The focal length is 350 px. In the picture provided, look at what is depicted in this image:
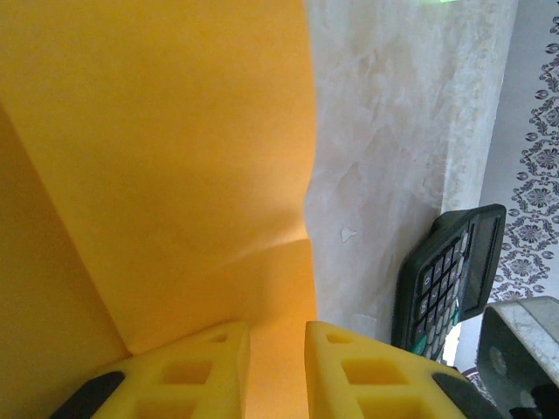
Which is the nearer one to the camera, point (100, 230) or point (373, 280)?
point (100, 230)

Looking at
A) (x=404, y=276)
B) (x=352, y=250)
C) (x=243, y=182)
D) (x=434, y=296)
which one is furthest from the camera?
(x=434, y=296)

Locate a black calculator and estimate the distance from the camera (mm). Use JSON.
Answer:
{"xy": [449, 280], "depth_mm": 264}

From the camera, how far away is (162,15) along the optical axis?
63mm

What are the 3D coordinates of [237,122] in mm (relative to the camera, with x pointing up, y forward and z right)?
(21, 81, -9)

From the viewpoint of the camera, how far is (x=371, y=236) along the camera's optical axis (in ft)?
0.57

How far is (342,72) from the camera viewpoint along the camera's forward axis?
119 millimetres

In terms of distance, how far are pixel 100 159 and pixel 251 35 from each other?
0.05 meters

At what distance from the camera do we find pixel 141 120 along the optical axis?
0.06 metres

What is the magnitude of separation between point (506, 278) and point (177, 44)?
25.97 inches

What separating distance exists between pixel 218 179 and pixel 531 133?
580 millimetres

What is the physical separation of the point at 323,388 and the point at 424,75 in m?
0.18

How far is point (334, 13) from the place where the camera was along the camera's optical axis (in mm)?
107

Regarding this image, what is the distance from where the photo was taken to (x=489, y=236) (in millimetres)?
295

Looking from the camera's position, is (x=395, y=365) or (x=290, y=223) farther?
(x=290, y=223)

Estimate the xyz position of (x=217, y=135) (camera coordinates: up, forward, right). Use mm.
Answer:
(17, 77, -12)

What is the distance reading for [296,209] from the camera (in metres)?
0.11

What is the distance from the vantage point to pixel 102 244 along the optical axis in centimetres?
6.2
